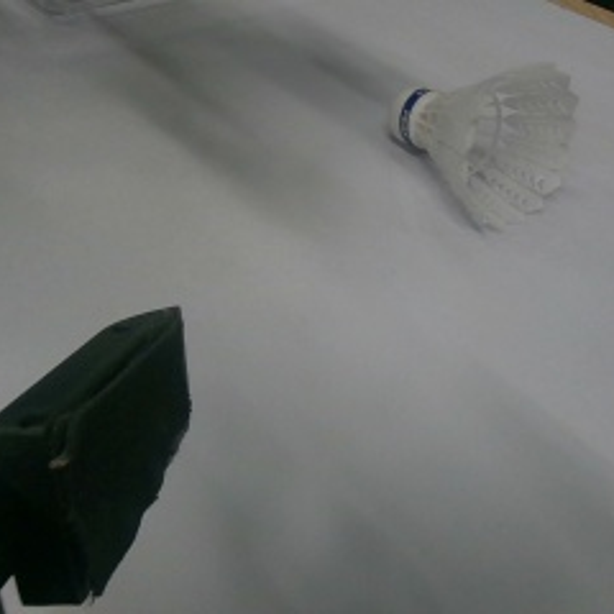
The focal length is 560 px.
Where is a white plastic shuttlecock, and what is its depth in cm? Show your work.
Location: (492, 129)
Edge pixels: (478, 86), (504, 224)
Size in pixels = √((504 - 478)² + (224 - 86)²) = 140 px
Real size ≈ 5.7 cm
Distance = focal length · real size / size in pixels = 560 · 5.7 / 140 = 22.8 cm
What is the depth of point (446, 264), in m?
0.210
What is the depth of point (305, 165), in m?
0.244
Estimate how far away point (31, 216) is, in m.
0.207
